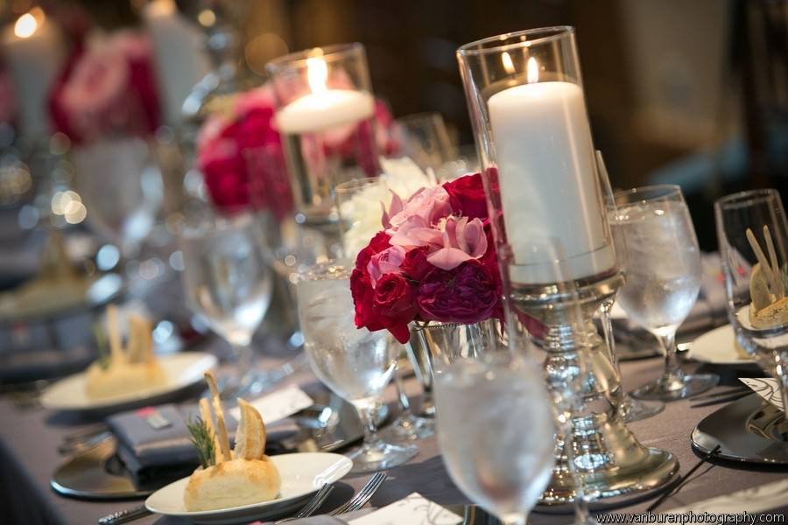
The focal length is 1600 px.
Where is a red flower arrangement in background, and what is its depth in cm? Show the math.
Position in the image: (262, 155)
Endpoints: (197, 164), (391, 134)
Size in the image = √((391 - 197)² + (164 - 134)²) = 196 px
Actual size ≈ 23.3 cm
Depth = focal length · actual size / size in the image = 1600 · 23.3 / 196 = 190.2 cm
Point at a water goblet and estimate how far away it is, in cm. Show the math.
Position in the image: (659, 279)
Endpoints: (647, 186), (677, 398)
Size in the image = √((677 - 647)² + (398 - 186)²) = 214 px
Actual size ≈ 18.1 cm
Depth = focal length · actual size / size in the image = 1600 · 18.1 / 214 = 135.3 cm
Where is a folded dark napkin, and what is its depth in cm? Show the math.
Position in the image: (172, 442)
Endpoints: (117, 445), (296, 431)
Size in the image = √((296 - 117)² + (445 - 431)²) = 180 px
Actual size ≈ 16.1 cm
Depth = focal length · actual size / size in the image = 1600 · 16.1 / 180 = 143.1 cm
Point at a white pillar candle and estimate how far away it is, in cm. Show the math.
Position in the image: (549, 179)
Endpoints: (530, 83), (566, 276)
Size in the image = √((566 - 530)² + (276 - 83)²) = 196 px
Actual size ≈ 14.3 cm
Depth = focal length · actual size / size in the image = 1600 · 14.3 / 196 = 116.7 cm
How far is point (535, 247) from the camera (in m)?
1.16
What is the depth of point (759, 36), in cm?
231.6
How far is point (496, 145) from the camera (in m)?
1.18
